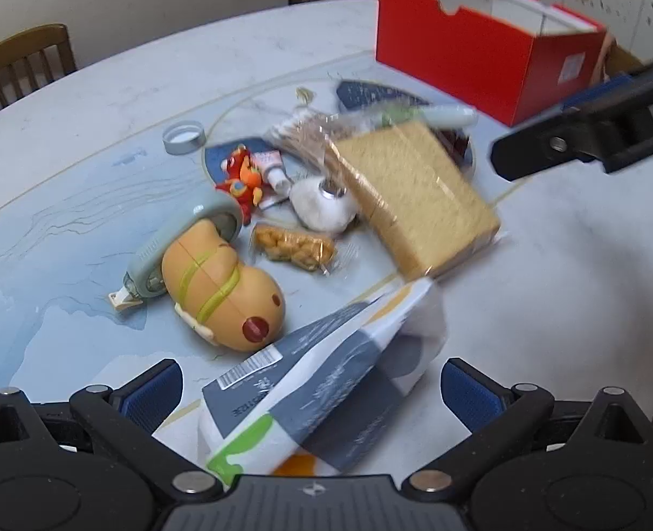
Depth order question: does point (x=132, y=360) come after the white-and-grey packet at (x=317, y=382) going away from the camera? Reply YES or NO.
Answer:
YES
Measured from the camera, is point (x=564, y=356) farther than point (x=652, y=209)? Reply YES or NO.
Answer:
NO
I wonder if point (x=435, y=131) is further away from the camera than point (x=275, y=118). Reply YES or NO.
Answer:
NO
How far apart, point to point, are point (x=275, y=118) and point (x=435, y=131)?
Answer:
16.6 centimeters
